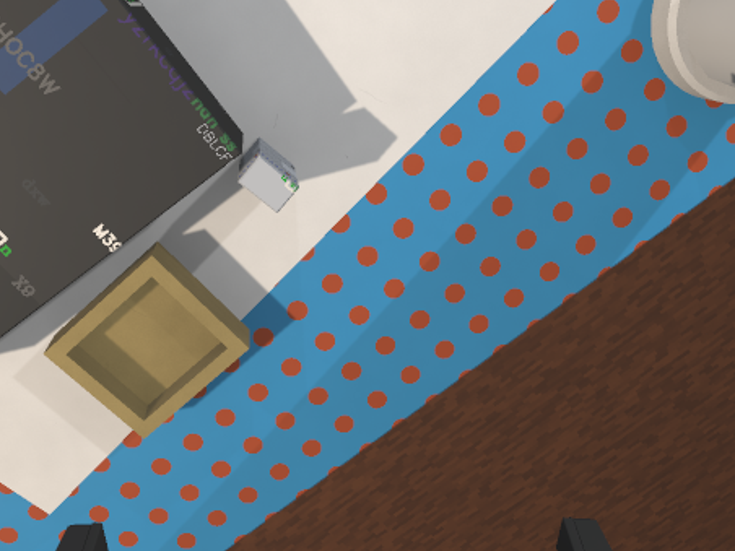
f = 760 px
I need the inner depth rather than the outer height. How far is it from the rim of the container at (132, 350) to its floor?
around 1.8 cm
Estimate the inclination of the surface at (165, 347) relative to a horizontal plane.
around 0°
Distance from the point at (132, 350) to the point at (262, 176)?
around 13.7 cm
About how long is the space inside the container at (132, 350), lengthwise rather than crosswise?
around 6.3 cm
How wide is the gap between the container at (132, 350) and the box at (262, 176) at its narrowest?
around 6.3 cm
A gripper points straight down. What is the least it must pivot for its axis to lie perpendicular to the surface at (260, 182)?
around 0°
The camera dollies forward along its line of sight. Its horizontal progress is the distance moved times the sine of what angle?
around 21°
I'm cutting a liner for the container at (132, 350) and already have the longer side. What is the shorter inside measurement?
around 5.6 cm
